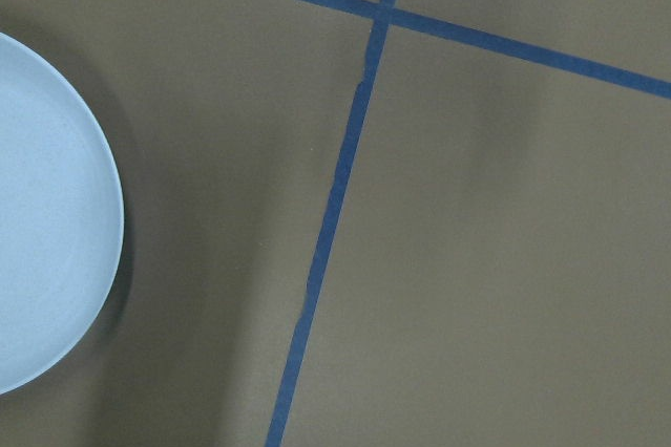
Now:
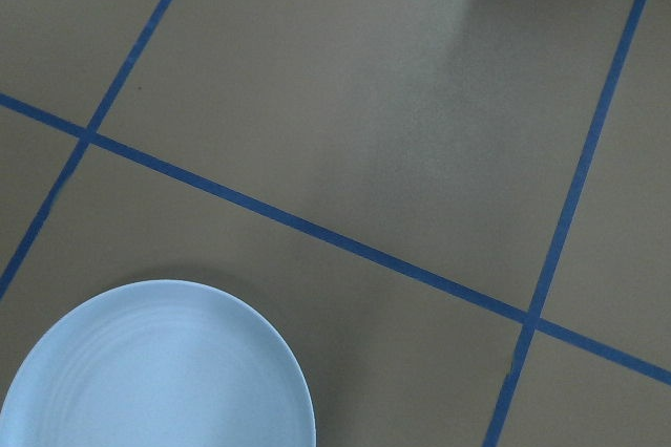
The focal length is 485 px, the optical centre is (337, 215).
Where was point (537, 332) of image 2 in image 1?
[390, 26]
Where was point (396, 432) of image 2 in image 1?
[236, 168]
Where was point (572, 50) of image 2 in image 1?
out of view
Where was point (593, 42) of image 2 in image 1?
out of view
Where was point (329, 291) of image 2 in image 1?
[127, 13]
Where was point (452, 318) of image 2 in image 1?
[285, 24]
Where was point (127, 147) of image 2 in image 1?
out of view
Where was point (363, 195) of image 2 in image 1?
out of view
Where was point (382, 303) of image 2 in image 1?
[197, 19]
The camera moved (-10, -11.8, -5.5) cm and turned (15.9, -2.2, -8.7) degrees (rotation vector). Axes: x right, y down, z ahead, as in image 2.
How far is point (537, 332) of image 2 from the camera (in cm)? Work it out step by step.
Match in image 1: (390, 26)
Lens distortion: small
Without the rotation = (390, 26) rotated by (-15.9, 2.2, 8.7) degrees = (422, 179)
Disparity in y = 179 - 332 = -153 px
Pixels from centre = 179 - 215 = -36 px
Depth = (focal length · move down - pixels from centre · move ahead) / disparity = (485 · (-11.8) - (-36) · (-5.5)) / (-153) = (-5723 - 198) / (-153) = -5921 / (-153) = 38.7 cm
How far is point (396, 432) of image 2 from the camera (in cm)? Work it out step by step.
Match in image 1: (236, 168)
Lens distortion: small
Without the rotation = (236, 168) rotated by (-15.9, 2.2, 8.7) degrees = (253, 290)
Disparity in x = 253 - 396 = -143 px
Pixels from centre = 253 - 337 = -84 px
Depth = (focal length · move right - pixels from centre · move ahead) / disparity = (485 · (-10) - (-84) · (-5.5)) / (-143) = (-4850 - 462) / (-143) = -5312 / (-143) = 37.1 cm
